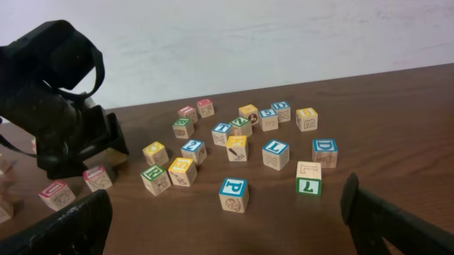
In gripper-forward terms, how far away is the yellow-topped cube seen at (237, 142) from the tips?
25.2 cm.
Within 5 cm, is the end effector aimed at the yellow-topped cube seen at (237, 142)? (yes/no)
No.
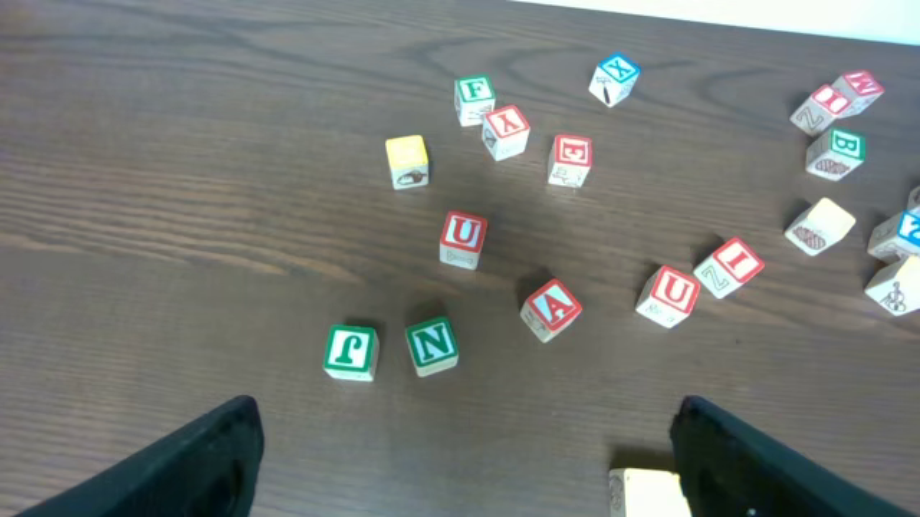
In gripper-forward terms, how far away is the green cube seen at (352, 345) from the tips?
17.9 cm.
